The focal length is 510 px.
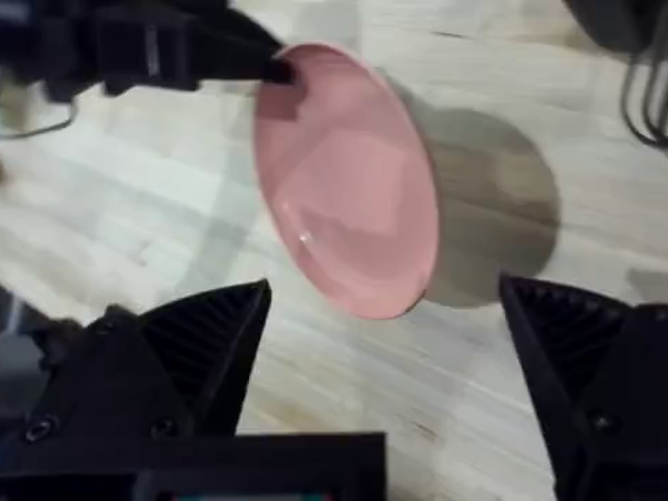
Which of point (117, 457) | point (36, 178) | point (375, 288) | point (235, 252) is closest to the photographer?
point (117, 457)

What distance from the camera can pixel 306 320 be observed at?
522 millimetres

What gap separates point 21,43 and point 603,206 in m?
0.382

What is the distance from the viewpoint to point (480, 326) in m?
0.418

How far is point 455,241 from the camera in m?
0.430

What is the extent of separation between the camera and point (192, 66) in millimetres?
280

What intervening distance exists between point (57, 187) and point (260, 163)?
1.806 feet

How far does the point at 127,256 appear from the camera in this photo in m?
0.689

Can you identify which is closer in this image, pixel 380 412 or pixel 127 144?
pixel 380 412

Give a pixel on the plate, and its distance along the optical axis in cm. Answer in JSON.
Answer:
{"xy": [345, 173], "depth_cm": 32.6}

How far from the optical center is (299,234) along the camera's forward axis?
36.9 cm

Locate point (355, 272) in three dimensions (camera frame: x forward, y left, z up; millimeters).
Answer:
(337, -15, -14)

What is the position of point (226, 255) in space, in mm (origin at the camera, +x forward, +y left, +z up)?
(586, 120, -5)

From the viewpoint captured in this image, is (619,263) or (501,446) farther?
(501,446)

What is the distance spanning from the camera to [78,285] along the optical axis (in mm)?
751

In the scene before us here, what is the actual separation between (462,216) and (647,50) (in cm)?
18.2

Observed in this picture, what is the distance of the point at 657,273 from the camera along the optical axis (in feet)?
1.126

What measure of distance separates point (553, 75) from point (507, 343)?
0.709 ft
